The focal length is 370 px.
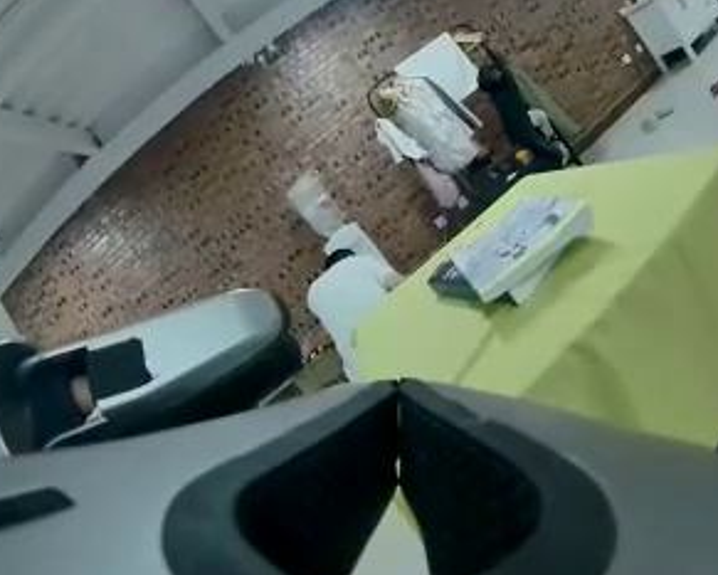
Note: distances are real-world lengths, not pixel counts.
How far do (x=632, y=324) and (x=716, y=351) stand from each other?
0.17m

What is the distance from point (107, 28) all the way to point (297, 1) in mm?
1563

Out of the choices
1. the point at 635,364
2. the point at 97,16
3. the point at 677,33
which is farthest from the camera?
the point at 677,33

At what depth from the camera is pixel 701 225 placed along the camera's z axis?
0.34m

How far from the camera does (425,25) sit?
267.5cm

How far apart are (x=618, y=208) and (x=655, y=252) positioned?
0.15 m

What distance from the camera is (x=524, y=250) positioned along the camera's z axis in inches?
19.45

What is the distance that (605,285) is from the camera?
1.247 ft

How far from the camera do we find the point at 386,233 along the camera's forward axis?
3065 mm

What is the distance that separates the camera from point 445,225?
304.5cm

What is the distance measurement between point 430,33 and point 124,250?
3327 mm

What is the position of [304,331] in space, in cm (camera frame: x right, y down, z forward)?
(-46.4, 38.5, 325.2)

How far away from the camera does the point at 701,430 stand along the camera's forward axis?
38.7 cm

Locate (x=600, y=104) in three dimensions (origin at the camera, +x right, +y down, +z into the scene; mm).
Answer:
(2294, -1648, 2799)

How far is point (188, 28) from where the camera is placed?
246.7 centimetres

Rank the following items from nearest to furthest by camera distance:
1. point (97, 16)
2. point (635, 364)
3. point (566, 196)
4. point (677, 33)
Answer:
point (635, 364), point (566, 196), point (97, 16), point (677, 33)

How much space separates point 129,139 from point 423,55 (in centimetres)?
257.9

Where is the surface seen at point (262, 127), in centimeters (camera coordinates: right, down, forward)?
(-82.3, -129.7, 286.1)

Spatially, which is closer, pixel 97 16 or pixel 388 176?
pixel 97 16

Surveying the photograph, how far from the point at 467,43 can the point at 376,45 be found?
827mm

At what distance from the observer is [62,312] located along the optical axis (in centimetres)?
321.4

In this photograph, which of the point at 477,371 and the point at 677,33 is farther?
the point at 677,33
